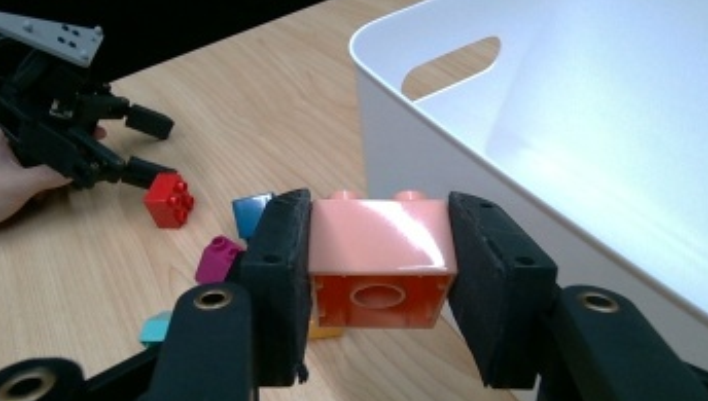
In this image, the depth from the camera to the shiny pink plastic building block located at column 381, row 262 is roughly 9.7 centimetres.
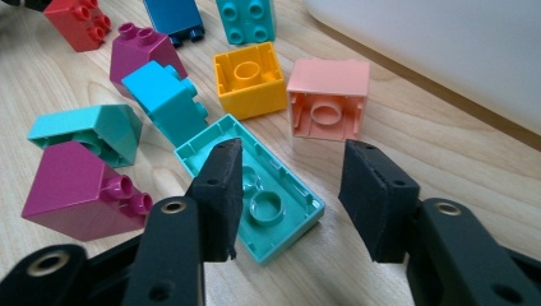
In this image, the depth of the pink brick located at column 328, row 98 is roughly 11.4 centimetres.
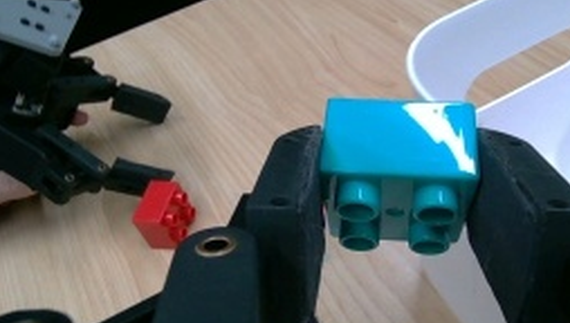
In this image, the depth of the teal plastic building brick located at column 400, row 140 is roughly 9.7 centimetres.
